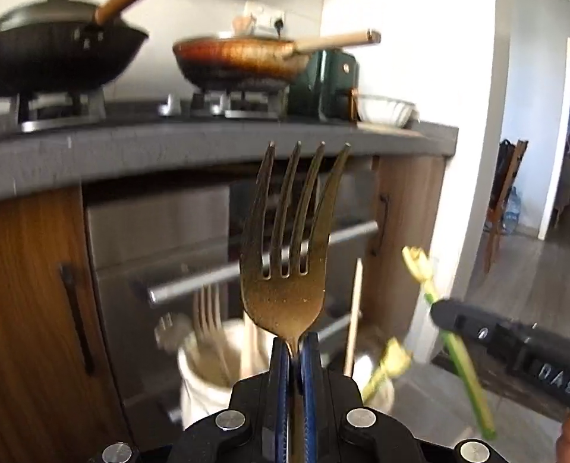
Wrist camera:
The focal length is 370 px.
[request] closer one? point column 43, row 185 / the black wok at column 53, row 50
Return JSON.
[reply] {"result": "point column 43, row 185"}
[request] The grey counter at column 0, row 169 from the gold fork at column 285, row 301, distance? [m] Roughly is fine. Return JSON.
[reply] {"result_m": 0.29}
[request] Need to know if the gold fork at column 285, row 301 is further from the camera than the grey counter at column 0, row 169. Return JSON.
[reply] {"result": false}
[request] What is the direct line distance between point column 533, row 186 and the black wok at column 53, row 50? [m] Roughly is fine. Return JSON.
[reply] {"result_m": 3.75}
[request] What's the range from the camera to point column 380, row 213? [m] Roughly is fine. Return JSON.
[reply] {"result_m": 0.82}
